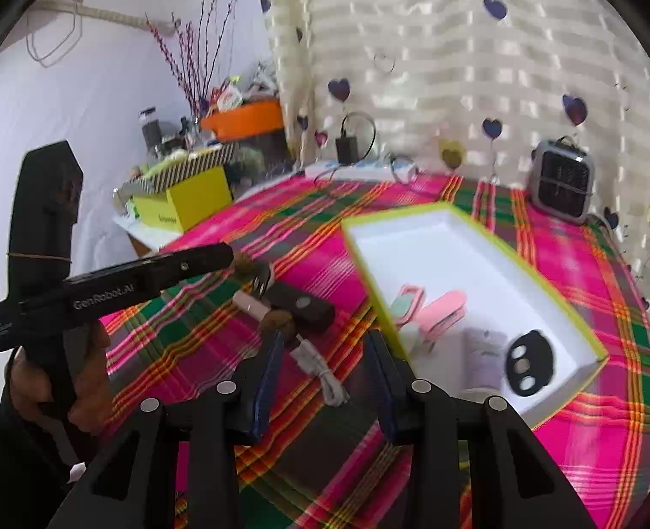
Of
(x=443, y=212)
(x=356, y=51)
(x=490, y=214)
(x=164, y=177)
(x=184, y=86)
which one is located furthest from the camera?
(x=184, y=86)

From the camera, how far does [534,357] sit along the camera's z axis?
4.99 inches

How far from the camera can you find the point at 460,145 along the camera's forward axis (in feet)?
1.534

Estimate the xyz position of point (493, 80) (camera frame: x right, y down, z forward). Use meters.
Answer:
(0.324, -0.356, 0.332)

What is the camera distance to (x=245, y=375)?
81 millimetres

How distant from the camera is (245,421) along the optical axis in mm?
63

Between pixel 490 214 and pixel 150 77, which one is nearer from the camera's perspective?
pixel 490 214

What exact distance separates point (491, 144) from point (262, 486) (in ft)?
2.049

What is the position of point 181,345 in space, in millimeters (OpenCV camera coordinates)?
(-144, 80, 226)

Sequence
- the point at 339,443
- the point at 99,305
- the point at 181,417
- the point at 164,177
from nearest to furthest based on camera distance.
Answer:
1. the point at 181,417
2. the point at 99,305
3. the point at 339,443
4. the point at 164,177

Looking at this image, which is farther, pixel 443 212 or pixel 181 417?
pixel 443 212

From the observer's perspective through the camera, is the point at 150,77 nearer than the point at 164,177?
No

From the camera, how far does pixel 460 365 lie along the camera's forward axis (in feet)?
0.546

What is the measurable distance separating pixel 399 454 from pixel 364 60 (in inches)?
26.79

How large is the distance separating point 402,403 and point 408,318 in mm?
125

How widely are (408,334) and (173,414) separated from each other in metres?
0.155

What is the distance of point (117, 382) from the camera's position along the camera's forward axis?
18.7 cm

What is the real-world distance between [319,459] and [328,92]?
71.1 centimetres

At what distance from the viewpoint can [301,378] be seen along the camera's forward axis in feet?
0.606

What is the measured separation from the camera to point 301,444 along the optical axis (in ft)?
0.460

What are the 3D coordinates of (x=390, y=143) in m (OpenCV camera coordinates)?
(0.155, -0.286, 0.562)

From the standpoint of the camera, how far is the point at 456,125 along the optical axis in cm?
44.6

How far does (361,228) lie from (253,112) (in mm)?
435
